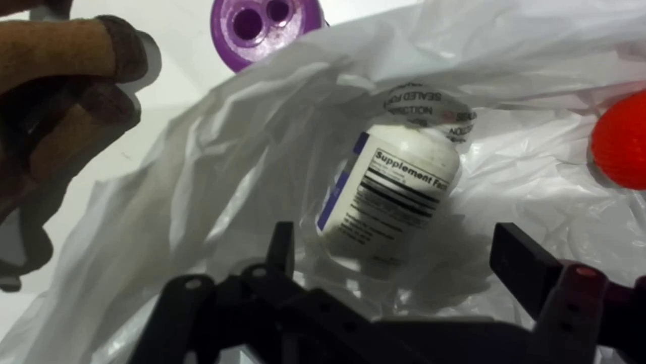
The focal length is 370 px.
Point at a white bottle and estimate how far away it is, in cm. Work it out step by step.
Position in the image: (397, 175)
Edge pixels: (349, 267), (421, 128)
Apparent size = sqrt((421 - 349)^2 + (267 - 128)^2) = 157 px
Actual size ≈ 6.5 cm
Distance = focal length * actual size / apparent size = 370 * 6.5 / 157 = 15.3 cm
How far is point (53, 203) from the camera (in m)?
0.234
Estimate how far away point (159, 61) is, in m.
0.211
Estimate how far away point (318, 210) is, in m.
0.189
